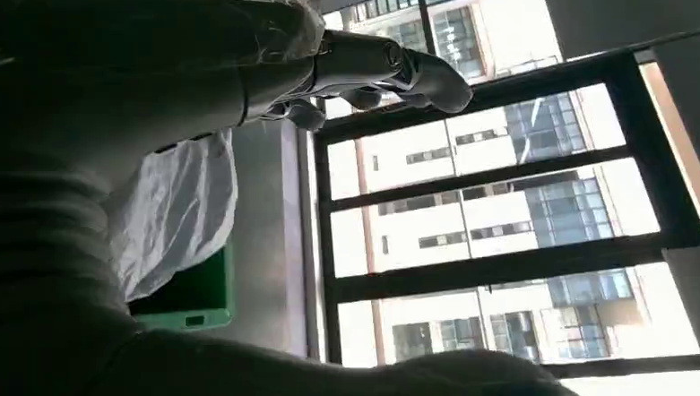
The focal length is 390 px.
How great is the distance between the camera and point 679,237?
5.539 ft

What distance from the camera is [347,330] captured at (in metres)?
2.226

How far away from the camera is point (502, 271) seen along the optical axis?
2.025 metres

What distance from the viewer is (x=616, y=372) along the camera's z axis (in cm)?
178.1

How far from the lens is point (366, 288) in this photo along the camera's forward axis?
2.249 meters

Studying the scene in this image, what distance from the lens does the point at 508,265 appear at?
2018 mm

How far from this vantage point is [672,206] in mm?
1724

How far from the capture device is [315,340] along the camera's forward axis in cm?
206.0

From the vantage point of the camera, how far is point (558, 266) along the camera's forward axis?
6.332ft
